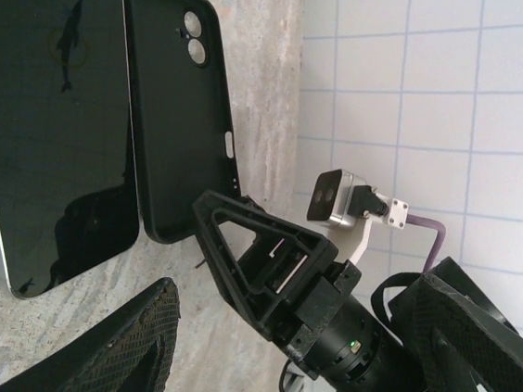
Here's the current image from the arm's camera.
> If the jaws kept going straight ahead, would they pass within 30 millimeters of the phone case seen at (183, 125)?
No.
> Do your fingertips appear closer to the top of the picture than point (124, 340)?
Yes.
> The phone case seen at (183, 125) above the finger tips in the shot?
Yes.
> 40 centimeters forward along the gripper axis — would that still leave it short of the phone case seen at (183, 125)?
No.
